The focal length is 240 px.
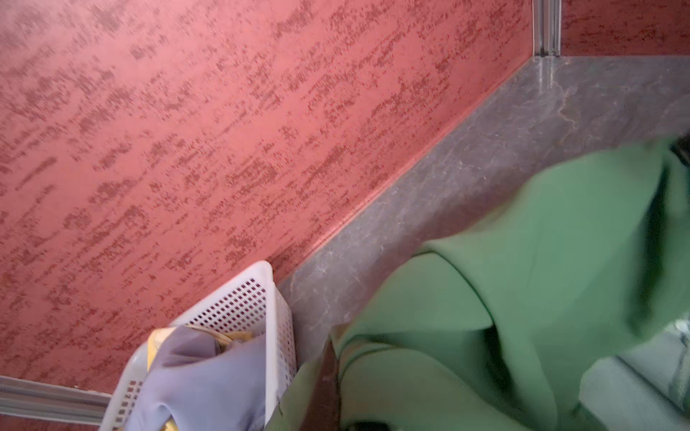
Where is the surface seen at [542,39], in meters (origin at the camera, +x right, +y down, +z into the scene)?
(0.440, -0.359, 0.532)

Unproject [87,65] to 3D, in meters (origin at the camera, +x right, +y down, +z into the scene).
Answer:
(-0.302, -0.165, 0.286)

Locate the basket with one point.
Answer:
[275, 317]

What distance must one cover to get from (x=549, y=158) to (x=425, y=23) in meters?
0.294

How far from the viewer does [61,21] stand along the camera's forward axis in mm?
264

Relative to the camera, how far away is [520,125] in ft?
1.424

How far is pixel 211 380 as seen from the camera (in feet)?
0.869

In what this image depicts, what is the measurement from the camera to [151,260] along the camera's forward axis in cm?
42.2

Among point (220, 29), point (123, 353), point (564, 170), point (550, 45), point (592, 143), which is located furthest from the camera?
point (550, 45)

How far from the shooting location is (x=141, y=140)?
0.339 meters

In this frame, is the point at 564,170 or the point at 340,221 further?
the point at 340,221

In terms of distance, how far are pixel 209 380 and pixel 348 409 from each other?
276 millimetres

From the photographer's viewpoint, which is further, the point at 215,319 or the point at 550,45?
the point at 550,45

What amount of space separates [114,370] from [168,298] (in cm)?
20.0

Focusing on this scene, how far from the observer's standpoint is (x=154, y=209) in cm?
38.6

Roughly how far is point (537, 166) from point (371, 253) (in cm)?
29.1

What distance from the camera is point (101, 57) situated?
0.944ft

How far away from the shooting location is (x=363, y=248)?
45.9cm
